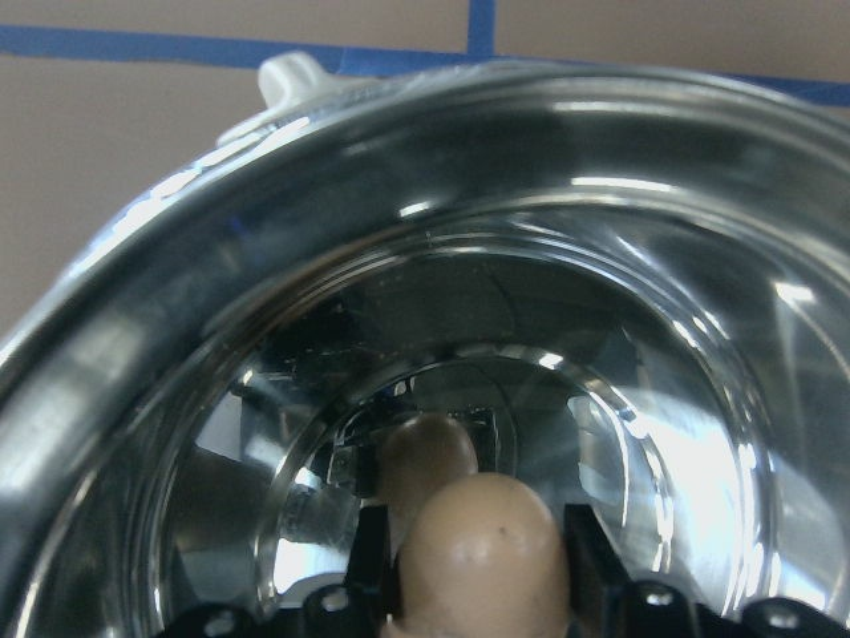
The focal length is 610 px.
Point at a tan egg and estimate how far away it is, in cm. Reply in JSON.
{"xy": [482, 557], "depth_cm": 14.0}
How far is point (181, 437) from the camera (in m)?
0.180
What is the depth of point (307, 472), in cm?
20.2
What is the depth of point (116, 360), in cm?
10.1
